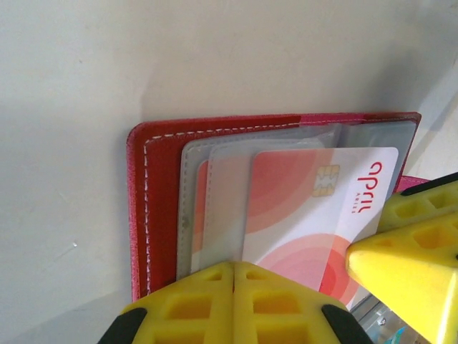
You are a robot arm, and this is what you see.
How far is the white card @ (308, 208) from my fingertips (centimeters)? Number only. 3.4
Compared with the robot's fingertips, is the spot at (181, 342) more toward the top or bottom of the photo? bottom
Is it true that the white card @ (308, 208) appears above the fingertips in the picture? yes
